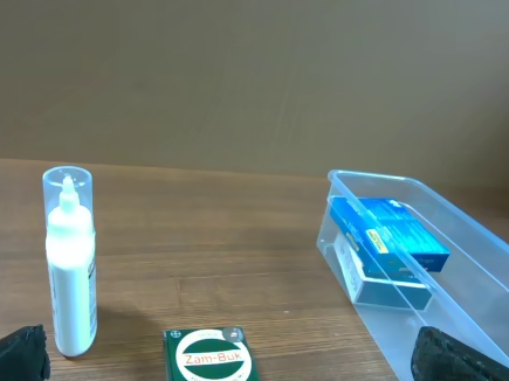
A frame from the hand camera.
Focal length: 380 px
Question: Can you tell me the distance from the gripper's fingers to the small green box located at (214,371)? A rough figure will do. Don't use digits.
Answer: Nineteen centimetres.

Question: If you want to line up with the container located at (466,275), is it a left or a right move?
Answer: Right.

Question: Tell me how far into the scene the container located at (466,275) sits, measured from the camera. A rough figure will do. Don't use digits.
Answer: Forty centimetres.

